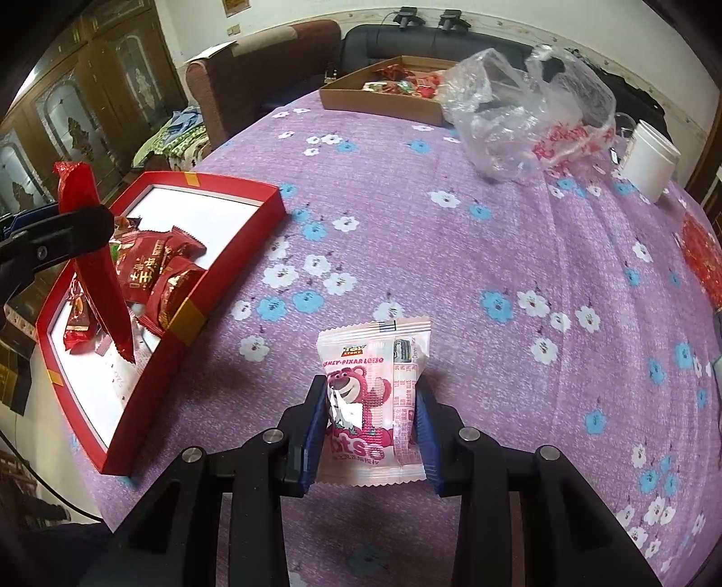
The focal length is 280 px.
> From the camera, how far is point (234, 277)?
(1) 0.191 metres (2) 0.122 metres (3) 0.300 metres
(1)
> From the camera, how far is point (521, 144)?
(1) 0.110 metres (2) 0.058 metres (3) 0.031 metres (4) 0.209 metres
(4)
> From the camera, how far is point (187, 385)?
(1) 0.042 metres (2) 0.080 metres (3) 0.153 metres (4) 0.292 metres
(3)
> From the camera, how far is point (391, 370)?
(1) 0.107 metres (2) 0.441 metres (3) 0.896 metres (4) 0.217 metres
(1)
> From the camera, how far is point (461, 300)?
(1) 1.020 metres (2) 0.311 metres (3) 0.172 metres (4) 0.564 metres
(3)
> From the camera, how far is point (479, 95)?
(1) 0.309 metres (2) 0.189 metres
(2)
